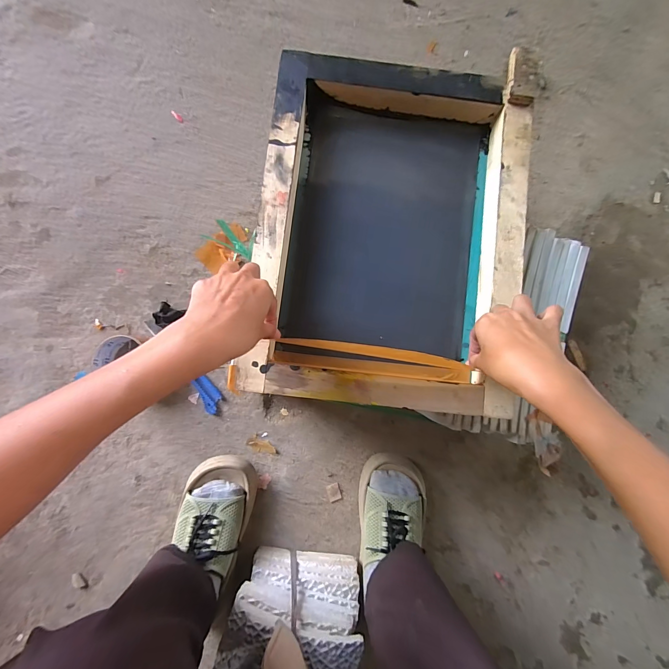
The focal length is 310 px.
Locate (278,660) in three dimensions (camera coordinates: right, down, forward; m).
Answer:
(-0.057, 0.334, 0.322)

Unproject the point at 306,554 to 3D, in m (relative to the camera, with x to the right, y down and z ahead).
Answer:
(-0.044, 0.341, 0.487)

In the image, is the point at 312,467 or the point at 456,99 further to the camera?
the point at 312,467

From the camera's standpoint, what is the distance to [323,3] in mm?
586

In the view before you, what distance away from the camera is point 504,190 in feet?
1.247

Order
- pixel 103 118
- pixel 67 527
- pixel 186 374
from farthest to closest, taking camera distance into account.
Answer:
pixel 103 118 → pixel 67 527 → pixel 186 374

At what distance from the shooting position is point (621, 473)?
20.2 cm

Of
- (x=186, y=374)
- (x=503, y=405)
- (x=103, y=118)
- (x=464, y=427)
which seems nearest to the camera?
(x=186, y=374)

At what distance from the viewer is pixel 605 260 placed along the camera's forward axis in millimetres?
571

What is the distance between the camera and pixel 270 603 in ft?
1.343

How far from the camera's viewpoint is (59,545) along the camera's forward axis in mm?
483

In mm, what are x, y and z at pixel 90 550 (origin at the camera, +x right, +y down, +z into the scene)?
(-379, 336, 489)

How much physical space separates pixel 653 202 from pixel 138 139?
3.066 ft

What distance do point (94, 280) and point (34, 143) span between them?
25.5 cm

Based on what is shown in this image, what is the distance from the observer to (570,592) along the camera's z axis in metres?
0.524

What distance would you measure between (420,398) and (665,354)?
529 mm

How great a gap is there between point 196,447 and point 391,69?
0.601 metres

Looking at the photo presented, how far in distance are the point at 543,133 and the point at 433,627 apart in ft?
2.546

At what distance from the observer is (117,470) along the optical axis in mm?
498

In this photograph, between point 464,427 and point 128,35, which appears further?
point 128,35

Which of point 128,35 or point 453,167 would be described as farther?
point 128,35

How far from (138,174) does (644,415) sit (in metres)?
0.979

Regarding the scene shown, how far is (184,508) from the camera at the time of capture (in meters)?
0.454
